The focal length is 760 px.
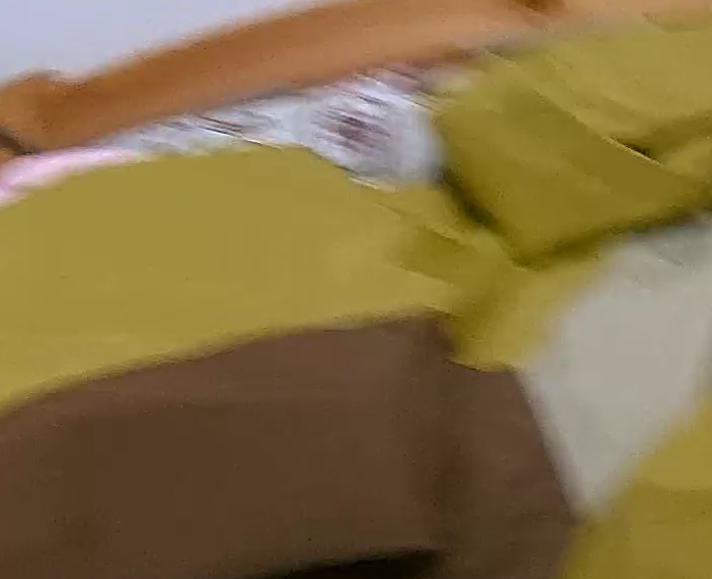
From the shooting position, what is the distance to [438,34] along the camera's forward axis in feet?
1.75

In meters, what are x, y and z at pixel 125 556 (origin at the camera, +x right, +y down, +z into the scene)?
(-0.070, 0.075, 0.208)

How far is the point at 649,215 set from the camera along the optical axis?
0.39 metres

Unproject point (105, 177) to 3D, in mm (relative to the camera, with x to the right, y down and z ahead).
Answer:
(-116, -54, 340)

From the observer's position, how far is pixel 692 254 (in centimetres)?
36.4

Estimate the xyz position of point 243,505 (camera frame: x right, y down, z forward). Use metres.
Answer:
(-0.035, 0.064, 0.225)

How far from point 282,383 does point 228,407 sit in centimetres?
2.1

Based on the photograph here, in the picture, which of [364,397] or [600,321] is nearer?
[364,397]

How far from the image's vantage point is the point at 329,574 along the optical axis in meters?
0.25

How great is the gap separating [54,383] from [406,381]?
0.12 meters

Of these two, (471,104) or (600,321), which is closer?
(600,321)

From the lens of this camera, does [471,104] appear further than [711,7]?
No

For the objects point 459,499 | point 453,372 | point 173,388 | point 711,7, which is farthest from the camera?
point 711,7

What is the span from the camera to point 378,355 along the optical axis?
0.884 ft

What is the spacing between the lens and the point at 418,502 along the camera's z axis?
0.23 meters

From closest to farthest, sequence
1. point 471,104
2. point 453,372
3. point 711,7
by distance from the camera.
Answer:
point 453,372 < point 471,104 < point 711,7

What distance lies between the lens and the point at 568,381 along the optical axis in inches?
12.65

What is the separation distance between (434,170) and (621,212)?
0.432 feet

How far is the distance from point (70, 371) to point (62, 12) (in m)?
0.49

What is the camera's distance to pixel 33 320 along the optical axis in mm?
263

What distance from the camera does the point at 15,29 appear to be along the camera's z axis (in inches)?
24.70

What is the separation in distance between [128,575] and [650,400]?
0.21 metres

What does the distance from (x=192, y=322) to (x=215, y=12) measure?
0.42 metres
